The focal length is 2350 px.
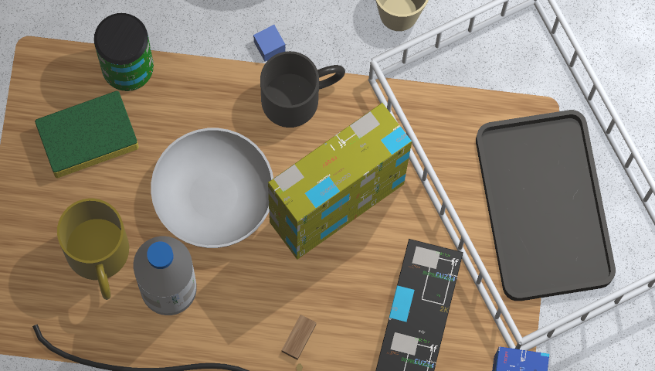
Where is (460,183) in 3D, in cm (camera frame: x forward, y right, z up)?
(294.2, 16.7, 0.2)

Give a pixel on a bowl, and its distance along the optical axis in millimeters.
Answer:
(212, 188), 2932 millimeters

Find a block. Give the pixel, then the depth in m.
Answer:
(269, 42), 2.953 m

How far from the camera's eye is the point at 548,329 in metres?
2.815

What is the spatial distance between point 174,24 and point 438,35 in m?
0.339

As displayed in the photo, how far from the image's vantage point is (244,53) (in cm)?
298.0

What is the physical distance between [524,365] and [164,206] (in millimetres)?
487

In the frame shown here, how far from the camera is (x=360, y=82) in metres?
2.972

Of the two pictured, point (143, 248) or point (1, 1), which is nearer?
point (143, 248)

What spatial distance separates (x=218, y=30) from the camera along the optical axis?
2.987 m

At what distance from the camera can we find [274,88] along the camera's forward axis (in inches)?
116.72

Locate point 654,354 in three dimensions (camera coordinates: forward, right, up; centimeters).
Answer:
(289.3, 40.3, -20.8)

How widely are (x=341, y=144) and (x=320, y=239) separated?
198 millimetres

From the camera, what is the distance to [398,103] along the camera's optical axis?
2.882m

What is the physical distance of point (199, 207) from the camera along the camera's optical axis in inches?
115.19

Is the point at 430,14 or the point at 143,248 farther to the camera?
the point at 430,14

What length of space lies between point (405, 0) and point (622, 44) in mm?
282

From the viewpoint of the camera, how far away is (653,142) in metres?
2.959
